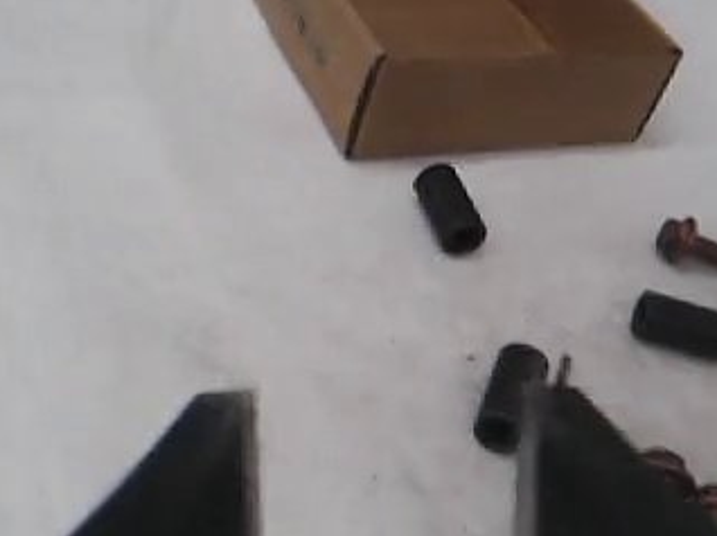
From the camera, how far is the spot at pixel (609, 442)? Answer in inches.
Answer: 4.1 inches
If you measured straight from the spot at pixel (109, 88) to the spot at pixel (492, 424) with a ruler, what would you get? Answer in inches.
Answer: 7.8 inches
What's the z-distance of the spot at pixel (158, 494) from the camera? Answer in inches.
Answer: 3.8 inches
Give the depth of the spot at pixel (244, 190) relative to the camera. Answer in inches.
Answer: 15.9 inches
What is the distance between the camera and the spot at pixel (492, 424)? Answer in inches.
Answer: 13.6 inches
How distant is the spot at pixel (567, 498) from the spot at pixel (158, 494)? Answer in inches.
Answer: 1.4 inches
